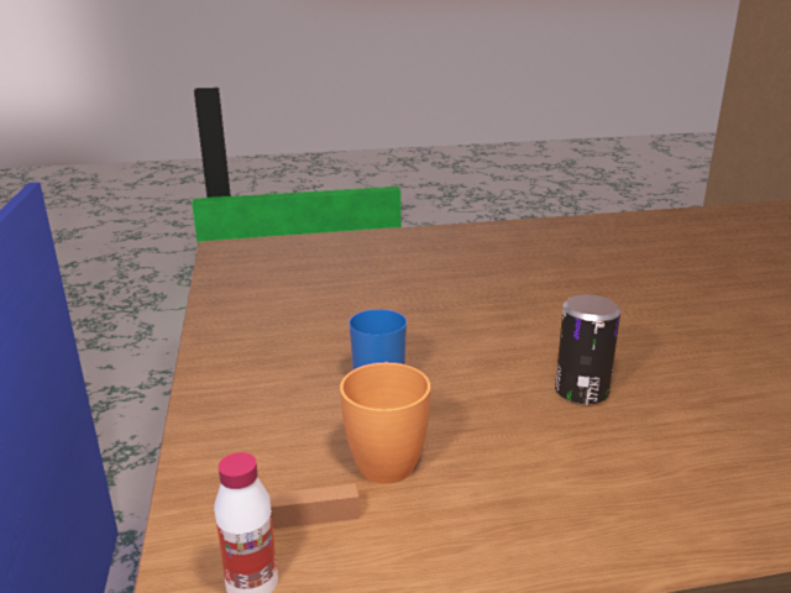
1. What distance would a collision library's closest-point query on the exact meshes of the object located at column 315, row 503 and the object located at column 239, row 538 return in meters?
0.038 metres.
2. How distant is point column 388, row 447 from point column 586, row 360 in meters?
0.276 metres.
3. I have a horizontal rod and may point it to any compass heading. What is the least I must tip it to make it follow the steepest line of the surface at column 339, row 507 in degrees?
90°.
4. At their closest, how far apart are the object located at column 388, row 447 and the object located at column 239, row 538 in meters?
0.127 metres.
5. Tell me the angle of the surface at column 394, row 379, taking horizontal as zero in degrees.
88°.
